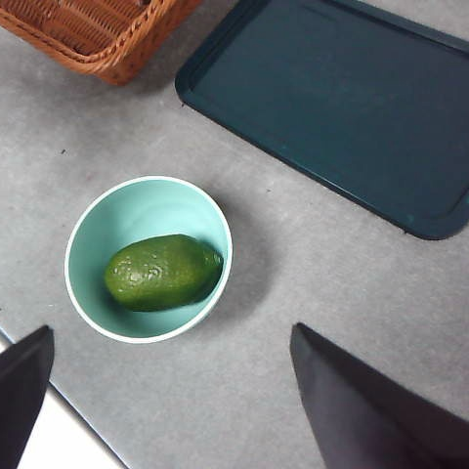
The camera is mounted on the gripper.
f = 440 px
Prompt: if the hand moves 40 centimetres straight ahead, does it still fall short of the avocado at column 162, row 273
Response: No.

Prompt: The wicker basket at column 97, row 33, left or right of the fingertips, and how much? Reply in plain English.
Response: Seen from the wrist camera, the wicker basket at column 97, row 33 is offset from the fingertips by 7.7 centimetres left.

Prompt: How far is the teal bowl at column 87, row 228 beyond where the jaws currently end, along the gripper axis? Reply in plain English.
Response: Along where the gripper points, the separation between its tips and the teal bowl at column 87, row 228 is 20.0 centimetres.

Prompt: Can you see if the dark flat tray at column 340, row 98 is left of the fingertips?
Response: No.

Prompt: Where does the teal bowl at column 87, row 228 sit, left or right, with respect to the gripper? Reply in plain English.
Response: To reach the teal bowl at column 87, row 228, the hand has to go left.

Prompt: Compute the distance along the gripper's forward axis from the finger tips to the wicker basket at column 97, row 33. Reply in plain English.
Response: Counting only the direction the gripper points, the wicker basket at column 97, row 33 is ahead of the jaw tips by 39.5 centimetres.

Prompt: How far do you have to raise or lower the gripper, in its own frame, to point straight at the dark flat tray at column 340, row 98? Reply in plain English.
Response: The gripper's vertical error to the dark flat tray at column 340, row 98, expressed in its own frame, is 4.4 centimetres up.

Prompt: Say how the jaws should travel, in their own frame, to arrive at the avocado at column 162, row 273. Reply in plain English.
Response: The fingertips will meet the avocado at column 162, row 273 after a gripper-frame move of 0.7 centimetres left, 6.1 centimetres down and 16.5 centimetres forward.

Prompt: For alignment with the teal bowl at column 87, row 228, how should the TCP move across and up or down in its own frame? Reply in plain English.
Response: To center the teal bowl at column 87, row 228 on the tool axis, the gripper moves 6.3 centimetres left and 4.2 centimetres down.

